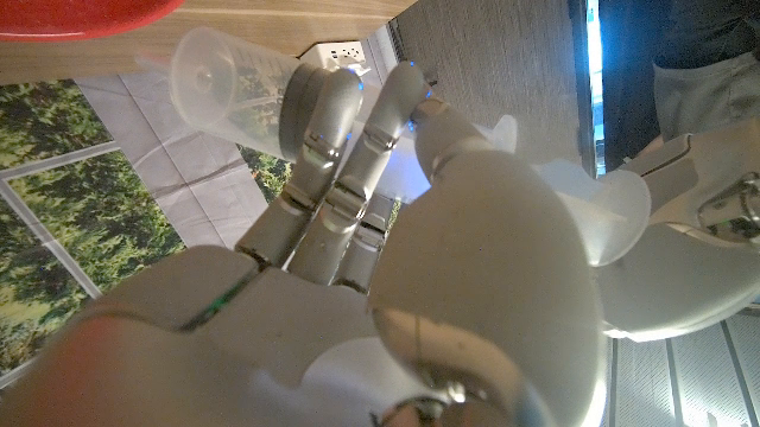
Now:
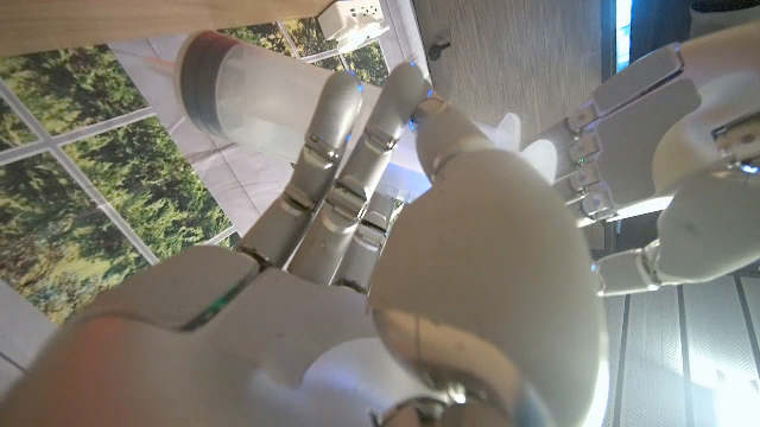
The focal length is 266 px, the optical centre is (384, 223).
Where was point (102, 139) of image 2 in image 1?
[57, 173]
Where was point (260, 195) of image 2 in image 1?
[230, 230]
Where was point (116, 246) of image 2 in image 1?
[60, 286]
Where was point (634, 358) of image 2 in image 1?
[626, 398]
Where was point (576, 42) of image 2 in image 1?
[554, 84]
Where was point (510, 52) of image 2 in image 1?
[493, 92]
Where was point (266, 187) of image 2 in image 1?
[237, 222]
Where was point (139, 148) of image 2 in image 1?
[98, 183]
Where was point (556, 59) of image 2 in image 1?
[536, 100]
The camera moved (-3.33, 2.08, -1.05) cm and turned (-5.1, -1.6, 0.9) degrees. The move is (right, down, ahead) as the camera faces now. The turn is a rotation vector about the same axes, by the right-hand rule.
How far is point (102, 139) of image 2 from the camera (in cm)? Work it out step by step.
Same point in image 1: (57, 173)
Lens distortion: small
Without the rotation = (57, 173) rotated by (5.1, 1.6, -0.9) degrees = (68, 155)
Shift in x = 68 - 102 = -34 px
Pixels from centre = 68 - 384 = -316 px
Depth = (focal length × move right - pixels from centre × move ahead) / shift = (266 × (-3.33) - (-316) × (-1.05)) / (-34) = (-885.78 - 331.8) / (-34) = -1217.58 / (-34) = 35.8 cm
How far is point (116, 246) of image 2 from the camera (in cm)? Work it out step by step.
Same point in image 1: (60, 286)
Lens distortion: small
Without the rotation = (60, 286) rotated by (5.1, 1.6, -0.9) degrees = (84, 265)
Shift in x = 84 - 116 = -32 px
Pixels from centre = 84 - 384 = -300 px
Depth = (focal length × move right - pixels from centre × move ahead) / shift = (266 × (-3.33) - (-300) × (-1.05)) / (-32) = (-885.78 - 315) / (-32) = -1200.78 / (-32) = 37.5 cm
